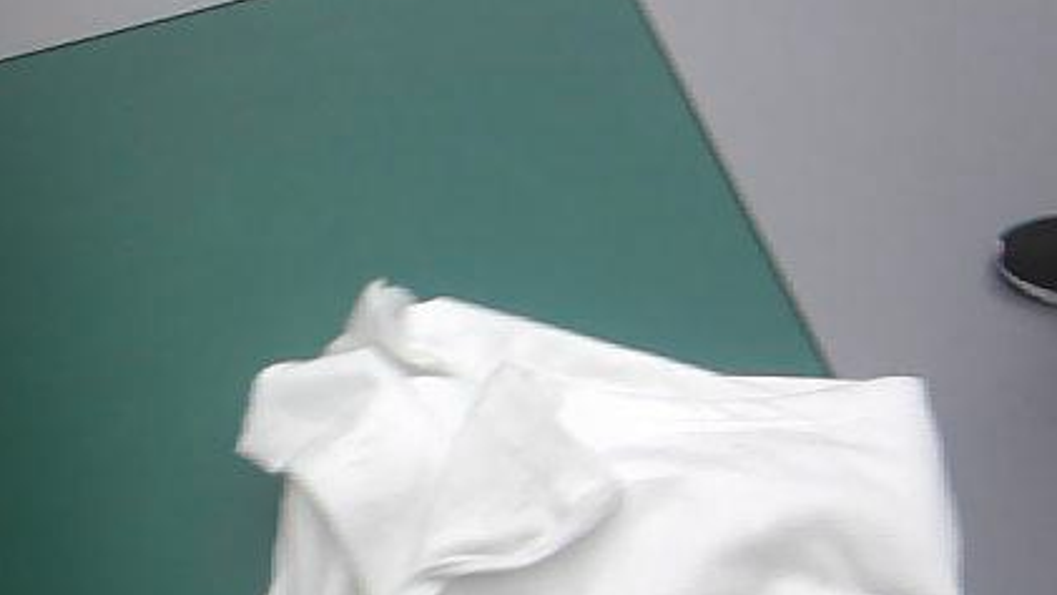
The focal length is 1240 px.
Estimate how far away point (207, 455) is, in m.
0.527
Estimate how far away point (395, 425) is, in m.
0.491
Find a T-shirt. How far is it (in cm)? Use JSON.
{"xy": [636, 576], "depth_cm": 46.1}
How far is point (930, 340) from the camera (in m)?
0.659
